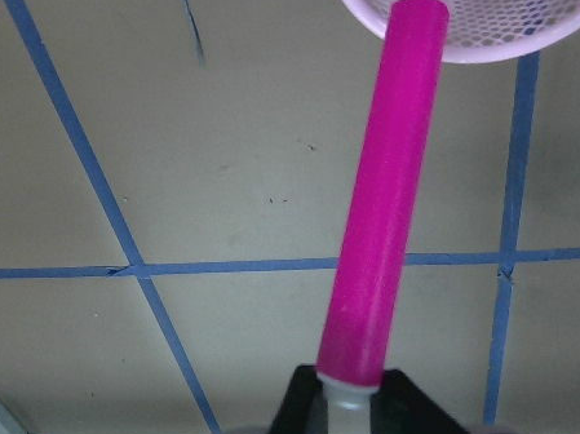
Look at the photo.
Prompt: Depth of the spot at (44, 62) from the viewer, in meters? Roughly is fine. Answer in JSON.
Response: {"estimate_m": 0.30}

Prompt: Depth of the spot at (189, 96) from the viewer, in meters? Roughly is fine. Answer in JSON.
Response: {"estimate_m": 0.31}

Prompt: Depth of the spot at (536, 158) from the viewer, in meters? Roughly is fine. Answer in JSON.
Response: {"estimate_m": 0.32}

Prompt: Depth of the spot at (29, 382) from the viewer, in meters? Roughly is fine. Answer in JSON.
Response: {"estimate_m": 0.53}

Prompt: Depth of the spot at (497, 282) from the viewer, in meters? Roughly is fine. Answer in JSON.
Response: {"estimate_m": 0.39}

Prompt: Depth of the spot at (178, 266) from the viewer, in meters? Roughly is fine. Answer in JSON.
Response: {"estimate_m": 0.41}

